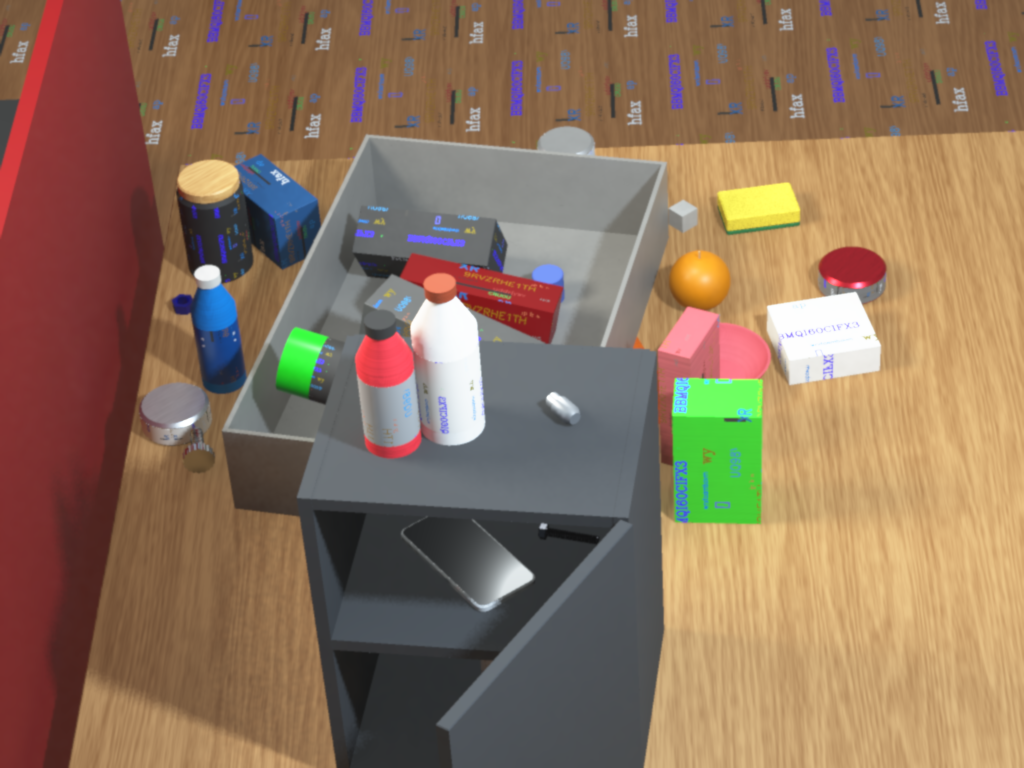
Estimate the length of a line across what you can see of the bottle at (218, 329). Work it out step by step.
Real span ≈ 5.3 cm
Edges: (194, 333), (238, 326)
Span in pixels = √((238 - 194)² + (333 - 326)²) = 45 px
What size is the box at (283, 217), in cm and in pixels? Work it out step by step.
Real span ≈ 14.3 cm
Edges: (271, 162), (293, 263)
Span in pixels = √((293 - 271)² + (263 - 162)²) = 103 px
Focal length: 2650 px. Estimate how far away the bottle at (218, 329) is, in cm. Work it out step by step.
Depth = focal length · real span / span in pixels = 2650 · 5.3 / 45 = 312.1 cm
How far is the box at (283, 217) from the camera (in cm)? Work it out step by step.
Depth = focal length · real span / span in pixels = 2650 · 14.3 / 103 = 367.9 cm
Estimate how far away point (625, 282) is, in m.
3.194
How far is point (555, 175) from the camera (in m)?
3.430
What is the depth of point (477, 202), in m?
3.489
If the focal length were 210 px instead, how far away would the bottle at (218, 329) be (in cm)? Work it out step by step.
Depth = focal length · real span / span in pixels = 210 · 5.3 / 45 = 24.7 cm
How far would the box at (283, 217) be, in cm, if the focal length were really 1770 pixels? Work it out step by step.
Depth = focal length · real span / span in pixels = 1770 · 14.3 / 103 = 245.7 cm
